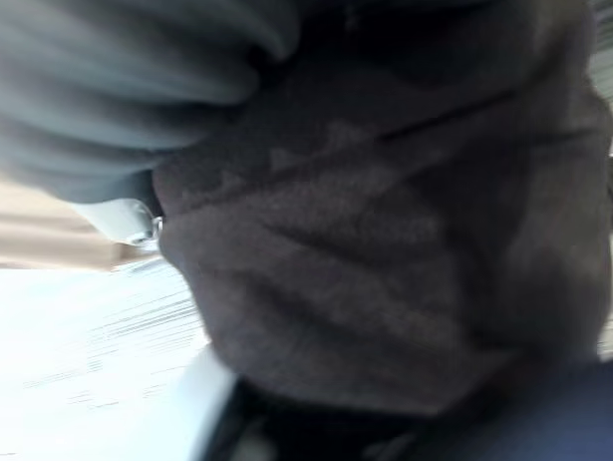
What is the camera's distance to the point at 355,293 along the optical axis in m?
0.073

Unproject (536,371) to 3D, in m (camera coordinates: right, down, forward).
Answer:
(0.060, 0.037, 0.077)

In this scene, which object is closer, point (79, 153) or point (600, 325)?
point (79, 153)

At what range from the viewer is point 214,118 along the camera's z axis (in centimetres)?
7.4

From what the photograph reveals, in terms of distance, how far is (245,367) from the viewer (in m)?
0.076

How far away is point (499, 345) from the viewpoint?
0.259 ft

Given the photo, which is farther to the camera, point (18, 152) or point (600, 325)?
point (600, 325)

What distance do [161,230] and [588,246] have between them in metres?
0.126

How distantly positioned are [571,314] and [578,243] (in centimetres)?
2.1

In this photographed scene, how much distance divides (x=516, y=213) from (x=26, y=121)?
0.379 feet

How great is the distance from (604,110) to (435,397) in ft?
0.326

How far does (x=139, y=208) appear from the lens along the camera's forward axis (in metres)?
0.097

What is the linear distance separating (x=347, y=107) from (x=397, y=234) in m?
0.034

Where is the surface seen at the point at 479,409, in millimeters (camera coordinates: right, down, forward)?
(42, 43, 72)

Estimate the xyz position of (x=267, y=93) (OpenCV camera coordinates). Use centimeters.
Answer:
(-1.0, -3.4, 7.6)

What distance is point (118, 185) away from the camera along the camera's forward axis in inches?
3.43

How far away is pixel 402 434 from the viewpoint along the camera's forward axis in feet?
0.226

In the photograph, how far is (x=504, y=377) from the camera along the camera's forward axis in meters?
0.075

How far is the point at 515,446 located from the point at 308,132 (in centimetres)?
8.3

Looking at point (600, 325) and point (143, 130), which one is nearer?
point (143, 130)

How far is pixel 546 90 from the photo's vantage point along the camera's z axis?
82mm
